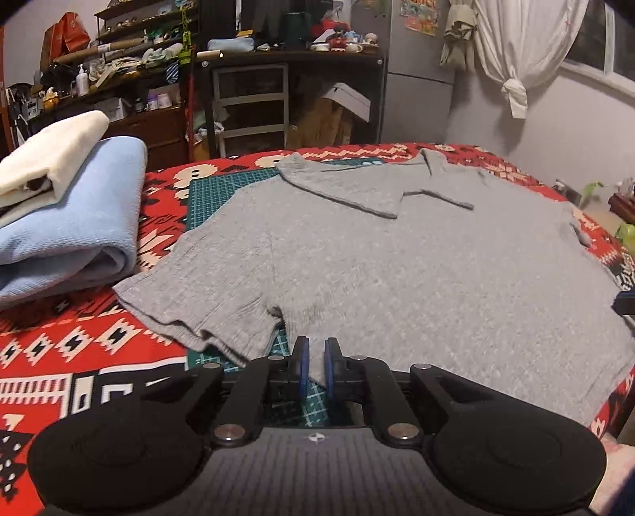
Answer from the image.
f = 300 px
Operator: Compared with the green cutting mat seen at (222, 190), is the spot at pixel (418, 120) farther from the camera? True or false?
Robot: true
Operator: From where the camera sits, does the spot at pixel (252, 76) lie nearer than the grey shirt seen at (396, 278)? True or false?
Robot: false
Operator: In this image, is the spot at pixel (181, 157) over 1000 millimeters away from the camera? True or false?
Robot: true
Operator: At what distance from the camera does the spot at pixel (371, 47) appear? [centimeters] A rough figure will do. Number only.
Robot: 128
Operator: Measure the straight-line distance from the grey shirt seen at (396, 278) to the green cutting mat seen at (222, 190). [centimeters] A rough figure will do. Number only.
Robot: 25
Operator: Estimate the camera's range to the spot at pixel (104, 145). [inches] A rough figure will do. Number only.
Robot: 12
